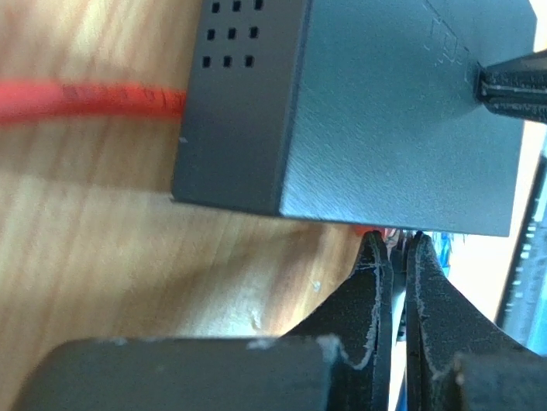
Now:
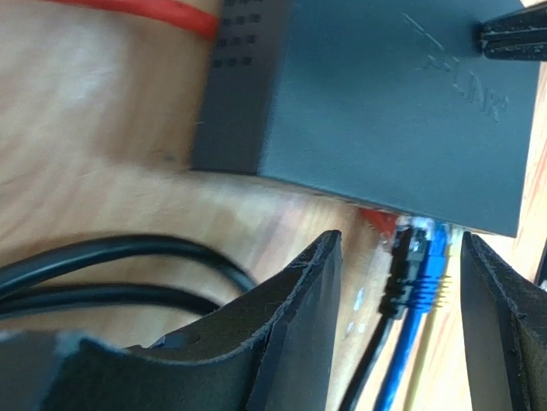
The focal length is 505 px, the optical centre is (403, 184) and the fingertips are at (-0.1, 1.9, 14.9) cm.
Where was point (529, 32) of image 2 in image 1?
[542, 94]
